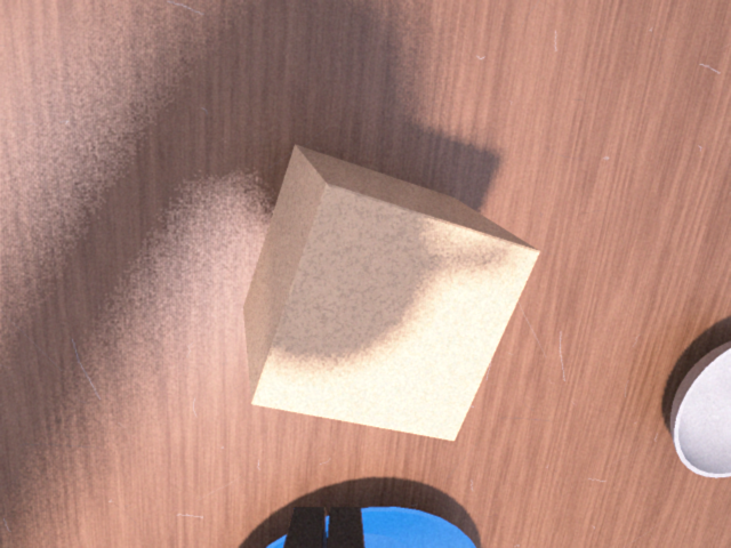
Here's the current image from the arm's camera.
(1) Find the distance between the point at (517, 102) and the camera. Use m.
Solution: The point at (517, 102) has a depth from the camera of 0.307 m.
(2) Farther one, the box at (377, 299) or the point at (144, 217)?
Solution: From the camera's viewpoint, the farther of the box at (377, 299) and the point at (144, 217) is the point at (144, 217).
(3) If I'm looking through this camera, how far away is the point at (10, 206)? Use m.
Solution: In camera coordinates, the point at (10, 206) has a depth of 0.269 m.
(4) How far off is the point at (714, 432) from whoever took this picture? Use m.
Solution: The distance from the camera to the point at (714, 432) comes out to 0.419 m.
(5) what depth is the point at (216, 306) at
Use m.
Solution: Along the camera's viewing axis, the point at (216, 306) is 0.308 m out.
